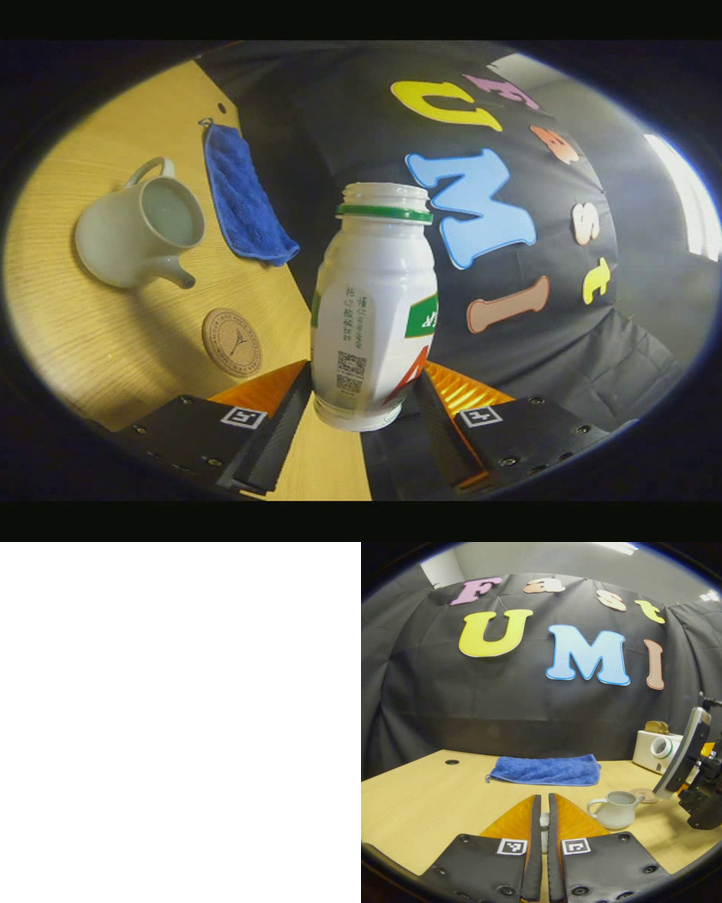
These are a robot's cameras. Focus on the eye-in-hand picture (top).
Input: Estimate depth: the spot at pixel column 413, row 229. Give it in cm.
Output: About 9.3 centimeters
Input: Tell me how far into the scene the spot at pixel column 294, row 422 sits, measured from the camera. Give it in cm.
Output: About 8.8 centimeters
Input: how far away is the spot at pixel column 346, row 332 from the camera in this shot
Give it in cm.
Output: About 9.3 centimeters
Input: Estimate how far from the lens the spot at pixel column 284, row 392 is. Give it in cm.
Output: About 9.4 centimeters
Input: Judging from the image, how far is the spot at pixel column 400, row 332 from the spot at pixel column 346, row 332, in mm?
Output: About 23 millimeters
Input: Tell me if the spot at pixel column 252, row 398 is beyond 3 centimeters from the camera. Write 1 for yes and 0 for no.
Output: 1
